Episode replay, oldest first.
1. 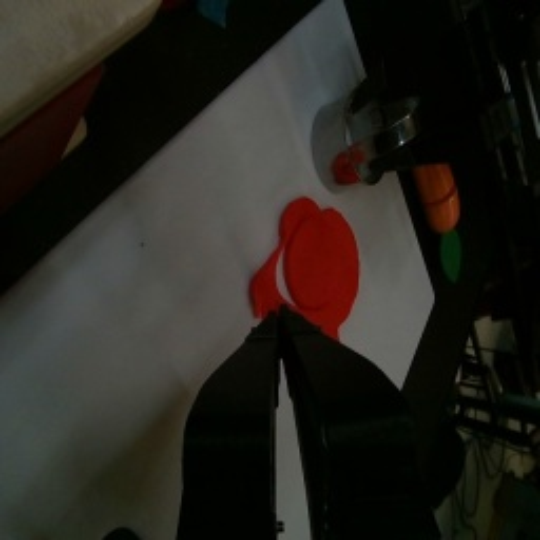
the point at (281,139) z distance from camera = 9 inches
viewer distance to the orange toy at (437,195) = 14 inches
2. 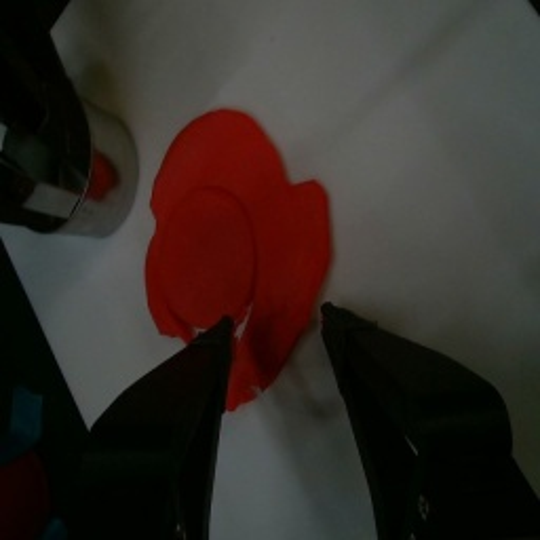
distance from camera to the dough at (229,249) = 6 inches
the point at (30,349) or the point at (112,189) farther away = The point at (30,349)
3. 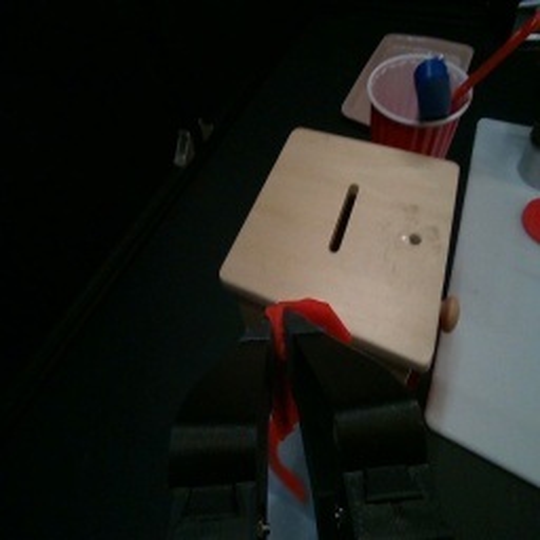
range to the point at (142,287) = 18 inches
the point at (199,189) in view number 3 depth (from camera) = 21 inches
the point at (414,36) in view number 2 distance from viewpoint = 6 inches
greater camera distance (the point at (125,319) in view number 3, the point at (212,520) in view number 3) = The point at (125,319) in view number 3
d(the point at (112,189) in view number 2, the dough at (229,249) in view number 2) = 3 inches
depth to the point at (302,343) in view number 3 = 4 inches
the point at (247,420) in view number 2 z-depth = 7 inches
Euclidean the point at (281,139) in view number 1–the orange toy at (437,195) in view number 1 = 8 inches
